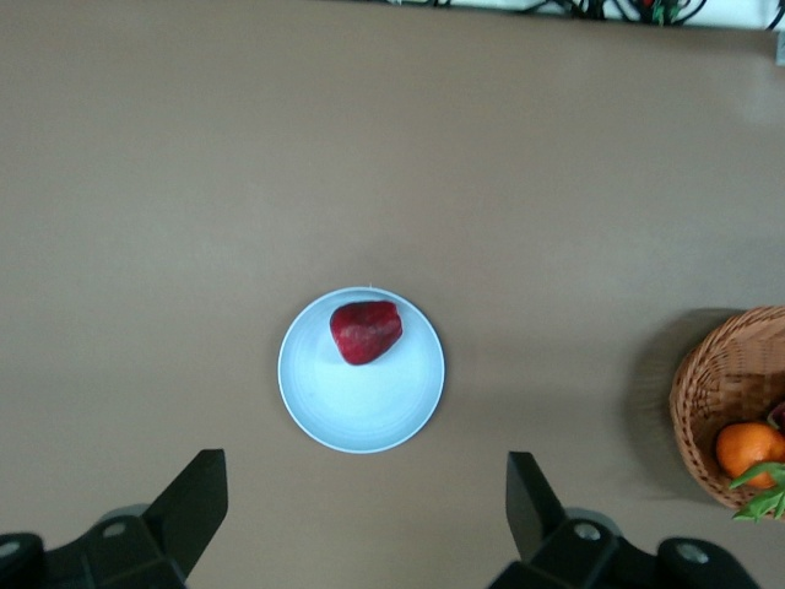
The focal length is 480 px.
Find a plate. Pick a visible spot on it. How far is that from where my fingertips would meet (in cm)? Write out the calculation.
Where the fingertips would meet: at (366, 479), depth ≈ 16.4 cm
Plate: at (361, 410), depth ≈ 58.3 cm
Ahead = object depth − fingertip depth = 58.3 − 16.4 = 41.9 cm
Right of the fingertips ≈ -3.3 cm
Down from the fingertips ≈ 7.3 cm
Total distance = √(ahead² + right² + down²) = √(41.9² + (-3.3)² + 7.3²) = 42.7 cm
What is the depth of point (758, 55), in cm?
59.8
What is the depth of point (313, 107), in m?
0.587
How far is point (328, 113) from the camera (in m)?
0.588
